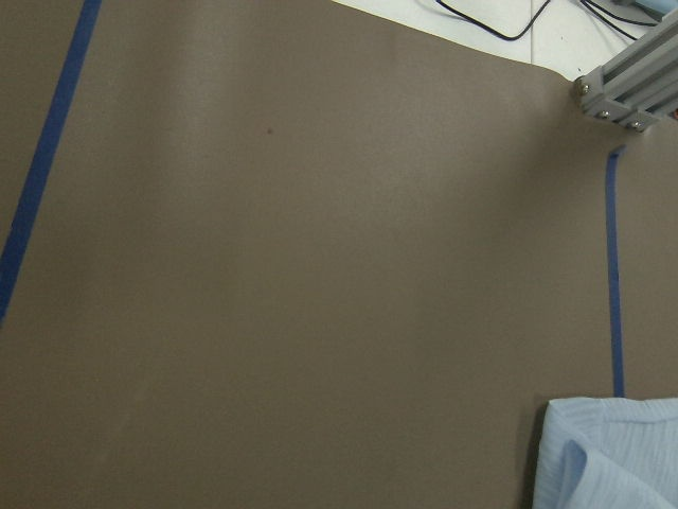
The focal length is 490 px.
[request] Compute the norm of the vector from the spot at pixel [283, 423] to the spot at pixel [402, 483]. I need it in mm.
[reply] 79 millimeters
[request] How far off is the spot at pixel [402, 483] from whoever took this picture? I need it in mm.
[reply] 289 millimeters
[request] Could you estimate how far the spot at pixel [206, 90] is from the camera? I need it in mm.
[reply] 314 millimeters
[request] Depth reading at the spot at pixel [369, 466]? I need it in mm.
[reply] 286 millimeters
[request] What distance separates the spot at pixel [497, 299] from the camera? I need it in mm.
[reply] 342 millimeters
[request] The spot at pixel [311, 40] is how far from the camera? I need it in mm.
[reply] 348 millimeters
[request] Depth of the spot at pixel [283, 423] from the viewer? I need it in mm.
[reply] 277 millimeters
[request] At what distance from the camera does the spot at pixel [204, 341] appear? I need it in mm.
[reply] 276 millimeters
